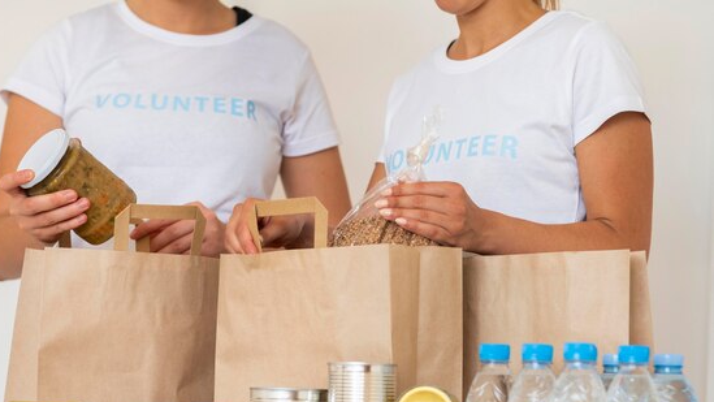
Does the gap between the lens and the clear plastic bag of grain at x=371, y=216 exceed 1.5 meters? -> yes
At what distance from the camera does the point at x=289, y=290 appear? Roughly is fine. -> ~2.2 meters
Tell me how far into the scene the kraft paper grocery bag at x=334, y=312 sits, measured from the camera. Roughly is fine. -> ~2.2 meters
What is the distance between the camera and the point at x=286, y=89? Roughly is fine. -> ~3.1 meters
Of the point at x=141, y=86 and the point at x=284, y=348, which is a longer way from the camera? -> the point at x=141, y=86
